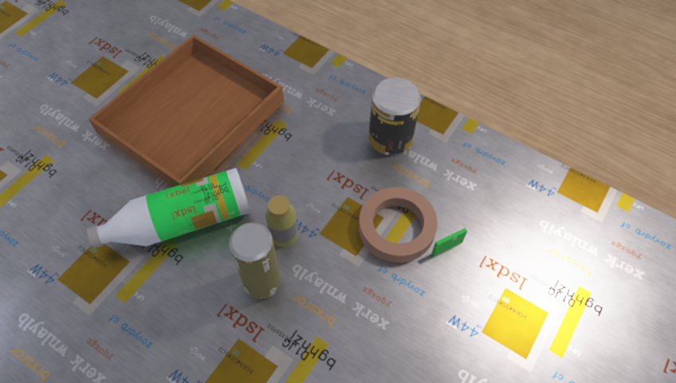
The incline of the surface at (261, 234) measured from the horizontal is 1 degree.
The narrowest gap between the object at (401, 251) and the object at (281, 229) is 9.2 centimetres.
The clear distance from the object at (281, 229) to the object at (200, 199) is 3.2 centimetres.
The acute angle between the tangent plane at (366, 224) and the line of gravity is 90 degrees.
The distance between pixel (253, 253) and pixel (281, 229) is 10.9 centimetres.
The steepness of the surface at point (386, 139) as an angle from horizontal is 90 degrees.
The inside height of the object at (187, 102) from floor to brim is 3.3 centimetres.
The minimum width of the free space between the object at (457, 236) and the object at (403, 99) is 17.3 centimetres.
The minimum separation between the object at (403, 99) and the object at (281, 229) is 18.8 centimetres.
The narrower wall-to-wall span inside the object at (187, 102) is 19.5 centimetres.
